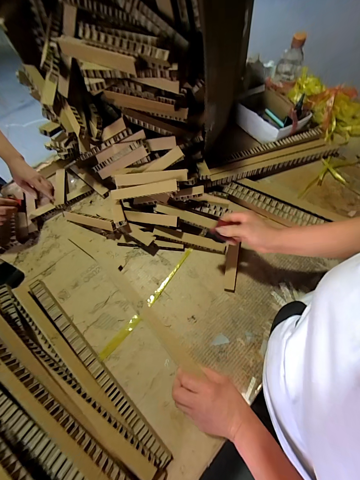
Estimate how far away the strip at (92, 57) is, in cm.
42.3
